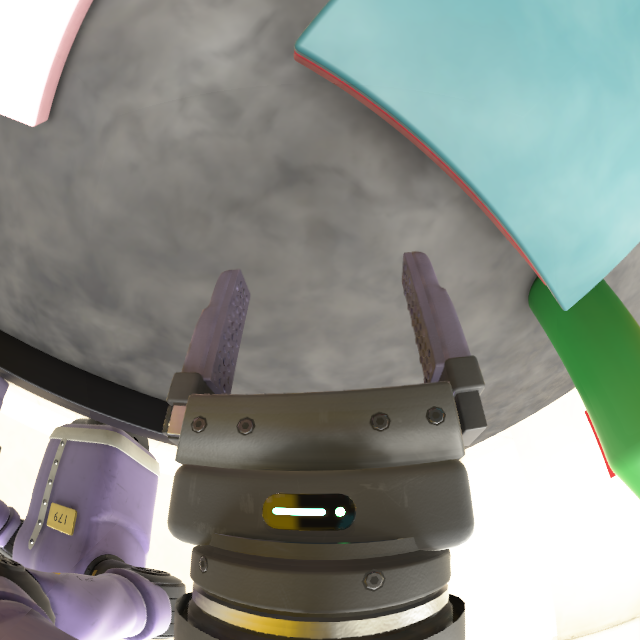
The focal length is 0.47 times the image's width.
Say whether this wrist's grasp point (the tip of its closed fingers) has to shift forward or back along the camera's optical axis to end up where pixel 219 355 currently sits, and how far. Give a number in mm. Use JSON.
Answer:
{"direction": "back", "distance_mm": 30}

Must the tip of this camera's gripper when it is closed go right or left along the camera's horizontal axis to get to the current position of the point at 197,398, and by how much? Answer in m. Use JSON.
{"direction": "left", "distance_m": 0.034}

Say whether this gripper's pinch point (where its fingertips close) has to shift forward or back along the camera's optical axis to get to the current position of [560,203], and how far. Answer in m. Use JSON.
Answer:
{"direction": "back", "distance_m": 0.050}

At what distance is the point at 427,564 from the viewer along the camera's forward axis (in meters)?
0.040

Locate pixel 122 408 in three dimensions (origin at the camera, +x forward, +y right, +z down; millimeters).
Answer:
(255, -204, 91)

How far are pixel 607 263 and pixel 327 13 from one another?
0.521ft

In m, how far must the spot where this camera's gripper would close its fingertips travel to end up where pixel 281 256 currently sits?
0.055

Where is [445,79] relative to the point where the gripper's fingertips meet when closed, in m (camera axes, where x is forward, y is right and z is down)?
(-0.076, 0.030, -0.040)

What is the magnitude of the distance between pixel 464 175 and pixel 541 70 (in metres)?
0.043

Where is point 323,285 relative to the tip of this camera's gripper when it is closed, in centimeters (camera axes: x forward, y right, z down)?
(6.6, 0.1, -0.2)

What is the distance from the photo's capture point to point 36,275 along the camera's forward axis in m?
0.157

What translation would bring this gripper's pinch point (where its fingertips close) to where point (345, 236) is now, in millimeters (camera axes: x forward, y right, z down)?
(40, 14, -28)

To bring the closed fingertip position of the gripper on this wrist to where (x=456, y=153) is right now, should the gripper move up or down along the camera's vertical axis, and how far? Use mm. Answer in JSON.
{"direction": "up", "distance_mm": 26}

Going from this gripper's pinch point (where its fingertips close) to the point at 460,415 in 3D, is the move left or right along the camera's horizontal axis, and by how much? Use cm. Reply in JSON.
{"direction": "right", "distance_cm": 3.7}

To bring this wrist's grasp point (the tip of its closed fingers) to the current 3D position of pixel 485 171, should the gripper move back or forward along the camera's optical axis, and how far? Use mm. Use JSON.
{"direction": "back", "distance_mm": 57}

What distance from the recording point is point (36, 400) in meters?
2.129

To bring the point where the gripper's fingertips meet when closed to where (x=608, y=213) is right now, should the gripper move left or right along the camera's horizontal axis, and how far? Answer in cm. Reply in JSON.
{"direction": "right", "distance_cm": 12.1}

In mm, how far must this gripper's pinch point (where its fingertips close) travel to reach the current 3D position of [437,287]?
50

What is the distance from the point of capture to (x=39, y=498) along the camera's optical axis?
262 mm

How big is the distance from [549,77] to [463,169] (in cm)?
4.3
